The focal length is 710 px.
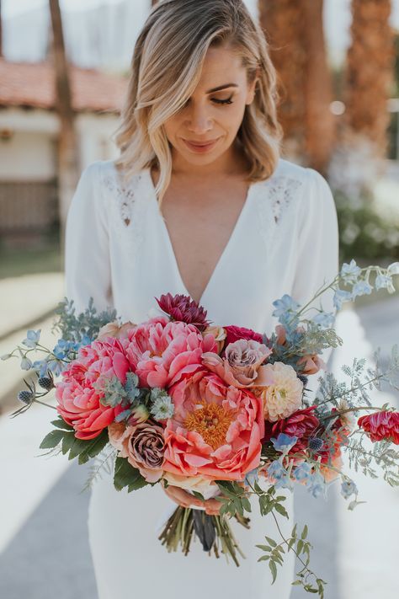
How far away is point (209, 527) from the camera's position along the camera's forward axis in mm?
1713

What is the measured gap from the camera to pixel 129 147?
6.76 ft

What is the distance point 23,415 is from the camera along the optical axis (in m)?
5.04

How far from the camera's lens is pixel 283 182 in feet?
6.62

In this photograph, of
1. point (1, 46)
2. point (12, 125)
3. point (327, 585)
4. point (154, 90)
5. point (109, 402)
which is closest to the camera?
point (109, 402)

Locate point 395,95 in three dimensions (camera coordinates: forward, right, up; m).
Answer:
(22.42, 6.19, 6.44)

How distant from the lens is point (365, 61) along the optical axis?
38.0 feet

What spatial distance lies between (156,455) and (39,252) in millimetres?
12899

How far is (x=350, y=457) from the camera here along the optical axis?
133 cm

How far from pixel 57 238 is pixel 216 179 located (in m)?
13.5

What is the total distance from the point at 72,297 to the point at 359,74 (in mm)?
10756

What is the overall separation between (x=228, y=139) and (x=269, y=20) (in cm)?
957

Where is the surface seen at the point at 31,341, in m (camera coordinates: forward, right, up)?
(1.43, -0.34, -0.08)

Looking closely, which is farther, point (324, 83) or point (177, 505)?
point (324, 83)

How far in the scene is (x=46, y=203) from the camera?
15570 mm

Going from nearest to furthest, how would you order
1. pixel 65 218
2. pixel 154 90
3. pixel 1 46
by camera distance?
pixel 154 90 < pixel 65 218 < pixel 1 46

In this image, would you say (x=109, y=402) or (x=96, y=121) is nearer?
(x=109, y=402)

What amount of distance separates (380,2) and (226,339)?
11.3 m

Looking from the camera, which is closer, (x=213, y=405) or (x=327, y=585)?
(x=213, y=405)

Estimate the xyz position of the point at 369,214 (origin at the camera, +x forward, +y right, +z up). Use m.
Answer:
(10.87, 2.60, 1.30)

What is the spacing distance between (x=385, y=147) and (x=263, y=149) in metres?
10.8

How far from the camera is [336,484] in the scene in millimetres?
4211

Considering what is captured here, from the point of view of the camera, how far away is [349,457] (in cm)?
131
